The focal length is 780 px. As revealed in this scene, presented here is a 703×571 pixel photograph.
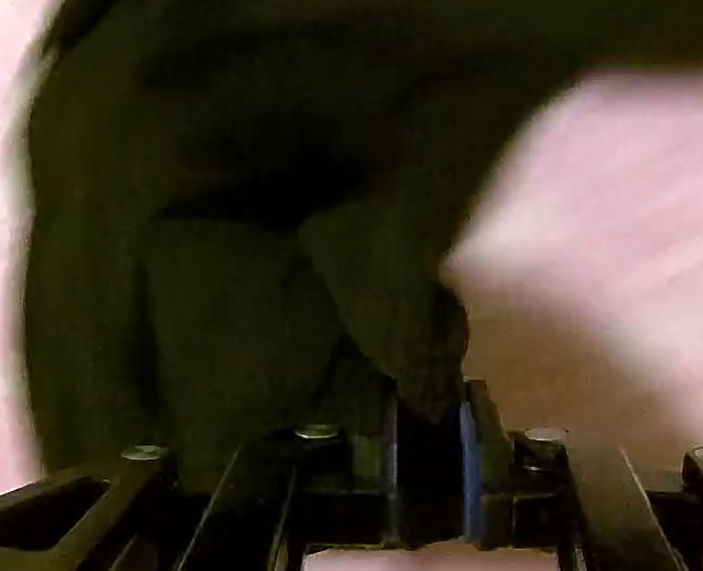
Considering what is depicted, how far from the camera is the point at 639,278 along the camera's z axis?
251 millimetres

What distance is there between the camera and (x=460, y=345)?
10.36 inches

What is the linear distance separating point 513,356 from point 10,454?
344mm

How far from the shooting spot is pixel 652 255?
24.8cm

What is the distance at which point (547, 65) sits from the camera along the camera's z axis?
246mm

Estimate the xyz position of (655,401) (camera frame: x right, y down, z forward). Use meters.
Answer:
(0.101, 0.041, 0.248)

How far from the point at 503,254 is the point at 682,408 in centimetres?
8.1

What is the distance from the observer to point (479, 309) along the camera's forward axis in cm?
26.3

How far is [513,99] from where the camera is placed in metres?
0.252

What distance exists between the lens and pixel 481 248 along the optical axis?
0.850ft

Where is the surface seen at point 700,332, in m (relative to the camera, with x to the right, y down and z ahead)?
(0.115, 0.017, 0.243)

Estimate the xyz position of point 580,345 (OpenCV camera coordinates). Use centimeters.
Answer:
(7.7, 2.1, 25.7)

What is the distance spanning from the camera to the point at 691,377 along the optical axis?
0.243 meters

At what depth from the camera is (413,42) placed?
0.872ft
